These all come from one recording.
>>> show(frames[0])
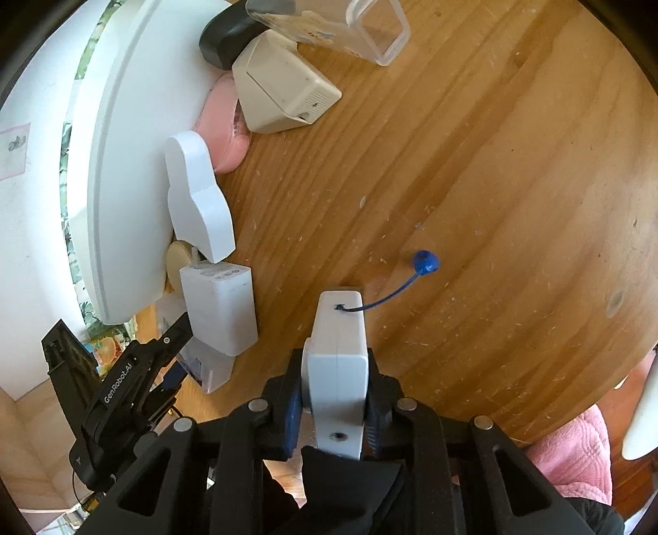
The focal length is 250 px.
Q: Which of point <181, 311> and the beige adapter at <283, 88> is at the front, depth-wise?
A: the beige adapter at <283, 88>
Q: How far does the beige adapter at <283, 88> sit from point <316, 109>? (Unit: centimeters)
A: 1.9 cm
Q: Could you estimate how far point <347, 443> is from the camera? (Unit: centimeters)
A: 9.8 cm
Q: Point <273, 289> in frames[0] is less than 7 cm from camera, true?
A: no
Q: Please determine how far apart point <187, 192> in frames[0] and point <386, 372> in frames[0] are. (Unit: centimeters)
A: 15.6 cm
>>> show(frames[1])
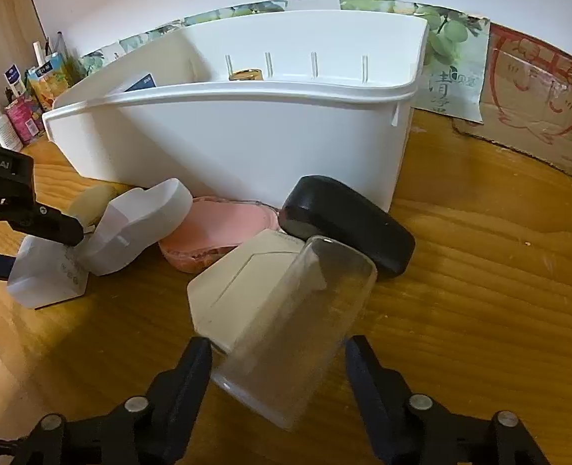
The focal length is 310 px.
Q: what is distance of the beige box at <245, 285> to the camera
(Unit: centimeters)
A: 12.6 cm
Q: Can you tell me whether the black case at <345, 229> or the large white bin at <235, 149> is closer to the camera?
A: the black case
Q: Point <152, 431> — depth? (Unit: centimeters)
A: 6.1 cm
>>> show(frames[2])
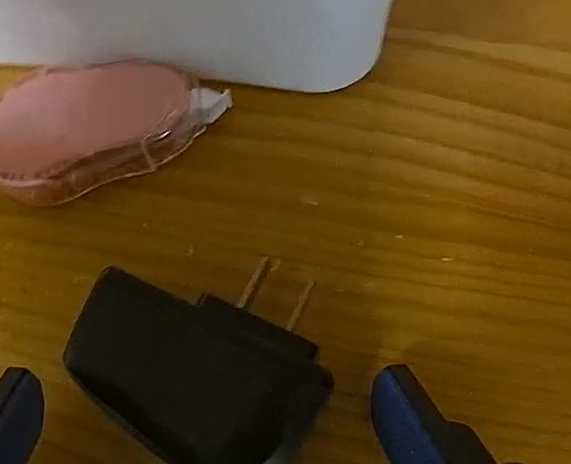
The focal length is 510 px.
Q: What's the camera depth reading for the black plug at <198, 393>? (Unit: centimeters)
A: 10.0 cm
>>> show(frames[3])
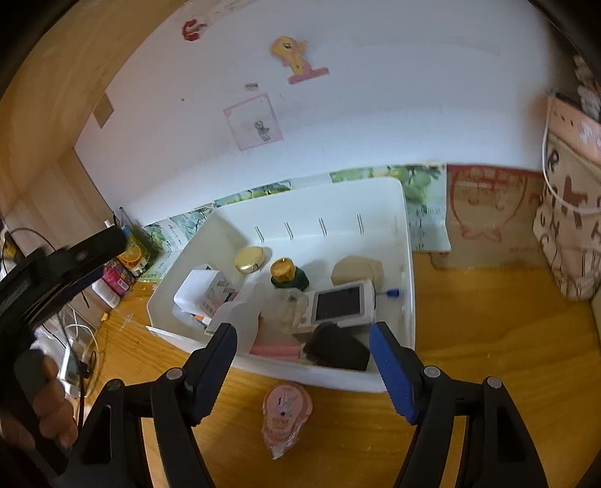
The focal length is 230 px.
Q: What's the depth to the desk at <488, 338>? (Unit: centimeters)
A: 17.5 cm
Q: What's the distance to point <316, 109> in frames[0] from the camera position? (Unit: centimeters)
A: 9.7 cm
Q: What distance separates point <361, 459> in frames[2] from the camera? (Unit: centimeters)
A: 11.7 cm
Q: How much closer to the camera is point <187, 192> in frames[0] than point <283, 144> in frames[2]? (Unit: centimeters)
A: 3.5 cm
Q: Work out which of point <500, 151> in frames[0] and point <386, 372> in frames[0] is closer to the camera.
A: point <500, 151> in frames[0]
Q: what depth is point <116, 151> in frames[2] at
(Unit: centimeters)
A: 14.1 cm
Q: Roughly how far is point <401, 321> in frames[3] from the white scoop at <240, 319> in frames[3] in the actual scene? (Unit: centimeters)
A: 16.7 cm
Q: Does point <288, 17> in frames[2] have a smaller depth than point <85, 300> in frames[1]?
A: yes
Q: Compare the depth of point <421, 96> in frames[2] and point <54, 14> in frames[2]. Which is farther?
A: point <421, 96> in frames[2]
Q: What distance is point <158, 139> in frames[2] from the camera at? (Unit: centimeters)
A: 14.3 cm
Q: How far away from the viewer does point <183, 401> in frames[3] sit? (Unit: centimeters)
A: 6.3 cm
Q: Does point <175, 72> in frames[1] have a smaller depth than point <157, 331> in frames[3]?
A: no
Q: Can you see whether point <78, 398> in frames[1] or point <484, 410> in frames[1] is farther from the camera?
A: point <78, 398> in frames[1]
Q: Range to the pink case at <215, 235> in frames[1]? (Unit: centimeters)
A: 16.2 cm
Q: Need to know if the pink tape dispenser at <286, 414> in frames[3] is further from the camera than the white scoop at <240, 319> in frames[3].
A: no
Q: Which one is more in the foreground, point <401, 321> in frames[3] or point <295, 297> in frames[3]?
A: point <401, 321> in frames[3]
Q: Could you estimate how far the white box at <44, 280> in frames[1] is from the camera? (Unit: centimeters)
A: 14.4 cm
